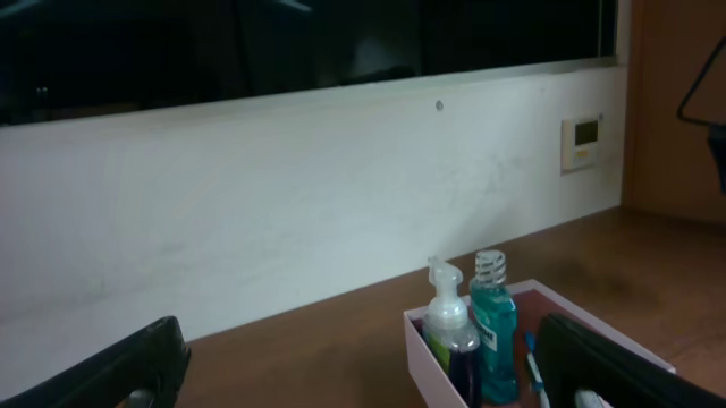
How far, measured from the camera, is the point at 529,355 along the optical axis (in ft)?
1.495

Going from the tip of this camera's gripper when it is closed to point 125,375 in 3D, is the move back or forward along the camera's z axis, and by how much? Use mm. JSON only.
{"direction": "back", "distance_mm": 23}

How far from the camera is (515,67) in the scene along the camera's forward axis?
80.8 centimetres

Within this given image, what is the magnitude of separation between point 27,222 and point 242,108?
0.340 m

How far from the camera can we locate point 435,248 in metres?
0.797

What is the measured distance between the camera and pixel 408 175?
0.740 meters

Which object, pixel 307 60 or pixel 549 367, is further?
pixel 307 60

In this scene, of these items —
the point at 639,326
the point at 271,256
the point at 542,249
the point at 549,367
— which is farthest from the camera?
the point at 542,249

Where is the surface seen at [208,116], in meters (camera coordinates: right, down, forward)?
(-0.247, -0.140, 0.579)

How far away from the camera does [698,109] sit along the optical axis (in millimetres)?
830

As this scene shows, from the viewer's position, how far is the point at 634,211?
95.0 cm

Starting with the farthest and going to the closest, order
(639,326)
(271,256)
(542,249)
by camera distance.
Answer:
(542,249), (271,256), (639,326)

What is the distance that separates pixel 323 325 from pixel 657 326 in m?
0.496

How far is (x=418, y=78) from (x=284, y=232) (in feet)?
1.284

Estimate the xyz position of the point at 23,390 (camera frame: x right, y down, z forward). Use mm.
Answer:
(-511, 278, 548)

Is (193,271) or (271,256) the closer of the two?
(193,271)

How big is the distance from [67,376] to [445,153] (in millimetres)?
749

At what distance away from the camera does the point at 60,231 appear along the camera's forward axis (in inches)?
20.80

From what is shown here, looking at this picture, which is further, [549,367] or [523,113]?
[523,113]

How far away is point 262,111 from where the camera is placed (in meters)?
0.610

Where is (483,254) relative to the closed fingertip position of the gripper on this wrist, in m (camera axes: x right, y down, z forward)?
(0.134, 0.022, 0.314)

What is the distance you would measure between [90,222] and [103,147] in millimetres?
113

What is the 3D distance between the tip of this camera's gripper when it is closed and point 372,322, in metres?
0.547

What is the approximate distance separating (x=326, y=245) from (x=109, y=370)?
2.064 feet

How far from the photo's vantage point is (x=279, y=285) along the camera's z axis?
674 mm

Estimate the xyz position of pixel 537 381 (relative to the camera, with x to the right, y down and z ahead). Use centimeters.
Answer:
(19.5, 19.9, 41.1)

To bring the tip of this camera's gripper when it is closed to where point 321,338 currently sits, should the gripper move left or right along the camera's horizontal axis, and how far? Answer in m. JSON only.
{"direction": "left", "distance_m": 0.068}
